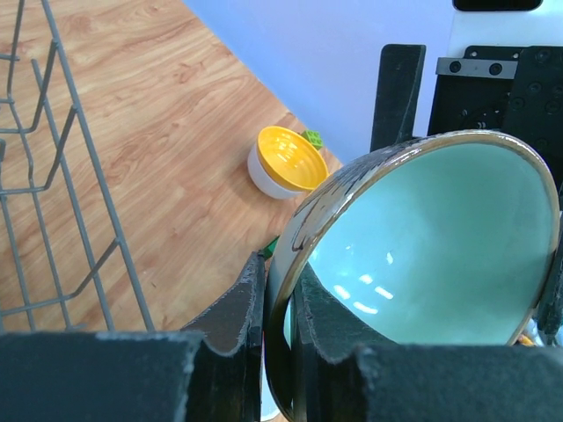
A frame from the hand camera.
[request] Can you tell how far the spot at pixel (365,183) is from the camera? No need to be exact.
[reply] ~0.11 m
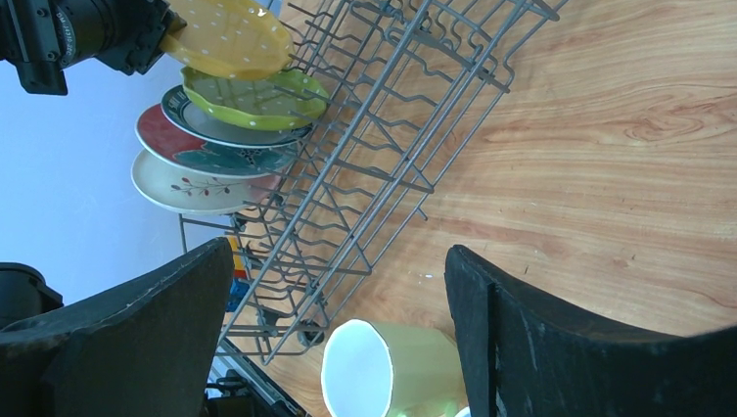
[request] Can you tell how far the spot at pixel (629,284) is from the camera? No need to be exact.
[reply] ~0.30 m
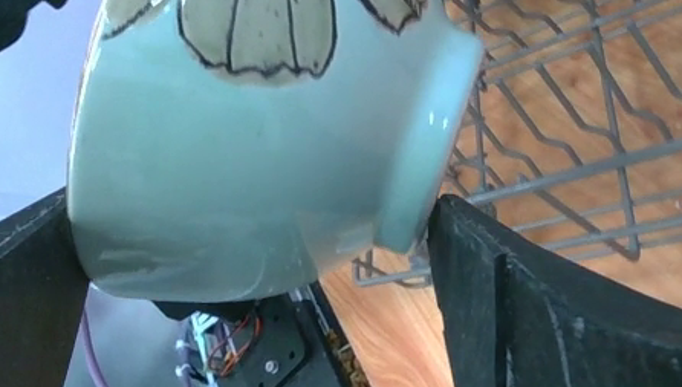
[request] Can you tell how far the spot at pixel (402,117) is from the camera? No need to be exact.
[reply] ~0.13 m
